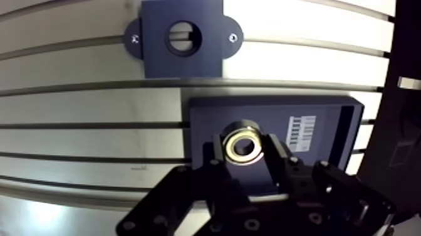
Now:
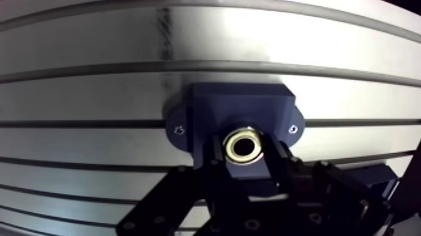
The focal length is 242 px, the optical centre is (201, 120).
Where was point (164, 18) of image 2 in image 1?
out of view
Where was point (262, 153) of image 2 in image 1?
moved
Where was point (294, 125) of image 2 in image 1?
[234, 35]
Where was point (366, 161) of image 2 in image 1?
[327, 90]
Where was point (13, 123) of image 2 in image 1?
[8, 56]
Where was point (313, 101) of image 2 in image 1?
[252, 17]
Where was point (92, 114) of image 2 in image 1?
[71, 35]
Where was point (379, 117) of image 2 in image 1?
[328, 39]
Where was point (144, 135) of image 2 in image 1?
[110, 50]
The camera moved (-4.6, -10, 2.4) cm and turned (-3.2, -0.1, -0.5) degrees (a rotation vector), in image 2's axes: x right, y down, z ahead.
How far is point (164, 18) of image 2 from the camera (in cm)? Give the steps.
In image 1: out of view, so can't triangulate
Estimated depth ≈ 15.9 cm
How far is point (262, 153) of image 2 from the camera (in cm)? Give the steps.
In image 1: it moved, so can't triangulate
Estimated depth ≈ 17.7 cm
